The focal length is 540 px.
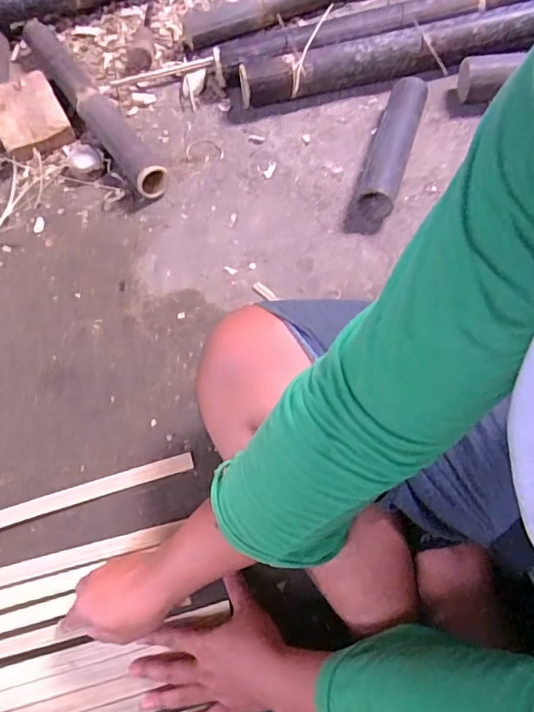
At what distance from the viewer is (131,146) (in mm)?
884

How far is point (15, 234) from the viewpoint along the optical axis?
0.87 m

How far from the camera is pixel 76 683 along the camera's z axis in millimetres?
588

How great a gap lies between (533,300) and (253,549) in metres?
0.30

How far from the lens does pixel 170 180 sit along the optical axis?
883 millimetres

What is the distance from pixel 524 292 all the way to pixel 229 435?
30.8 cm

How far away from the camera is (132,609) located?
0.50 m

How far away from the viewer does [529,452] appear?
1.147ft

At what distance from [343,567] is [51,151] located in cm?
81.8

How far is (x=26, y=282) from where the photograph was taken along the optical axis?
2.748ft

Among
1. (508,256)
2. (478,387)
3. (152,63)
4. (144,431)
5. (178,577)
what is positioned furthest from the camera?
(152,63)

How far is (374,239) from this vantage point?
0.80 meters

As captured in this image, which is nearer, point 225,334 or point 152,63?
point 225,334

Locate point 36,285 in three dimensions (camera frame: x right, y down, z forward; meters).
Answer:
(-0.355, -0.108, 0.831)

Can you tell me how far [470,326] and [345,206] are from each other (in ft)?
1.88

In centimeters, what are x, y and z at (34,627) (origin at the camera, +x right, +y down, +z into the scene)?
(-26.4, 30.9, 61.3)

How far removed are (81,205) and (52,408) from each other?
13.87 inches

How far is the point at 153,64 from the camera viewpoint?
3.300 feet

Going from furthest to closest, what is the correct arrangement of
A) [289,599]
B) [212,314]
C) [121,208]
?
1. [121,208]
2. [212,314]
3. [289,599]

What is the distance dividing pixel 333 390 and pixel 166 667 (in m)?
0.40

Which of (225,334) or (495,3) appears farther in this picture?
(495,3)

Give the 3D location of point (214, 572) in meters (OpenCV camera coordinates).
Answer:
(-0.046, 0.192, 0.480)

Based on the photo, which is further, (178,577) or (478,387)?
(178,577)
